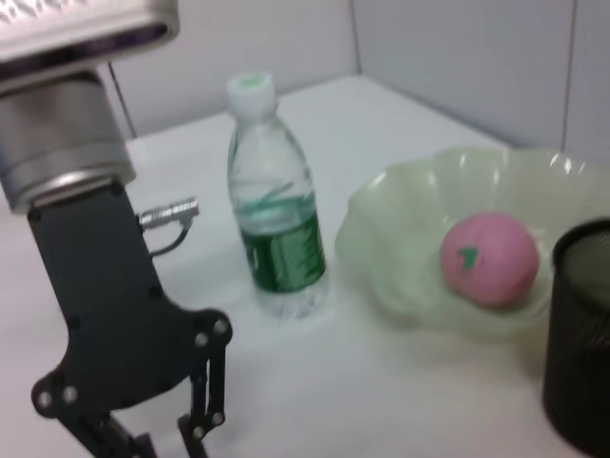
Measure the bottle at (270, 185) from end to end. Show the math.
Actual span ≈ 18.1 cm
Edges: (248, 74), (297, 317)
Apparent span = √((297 - 248)² + (317 - 74)²) = 248 px
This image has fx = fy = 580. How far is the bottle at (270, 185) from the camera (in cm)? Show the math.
Distance = focal length × actual span / apparent span = 580 × 18.1 / 248 = 42.3 cm
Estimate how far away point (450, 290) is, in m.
0.433
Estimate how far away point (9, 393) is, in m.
0.427
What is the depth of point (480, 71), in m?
0.635
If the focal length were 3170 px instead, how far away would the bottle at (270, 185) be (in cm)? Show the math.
Distance = focal length × actual span / apparent span = 3170 × 18.1 / 248 = 231.4 cm
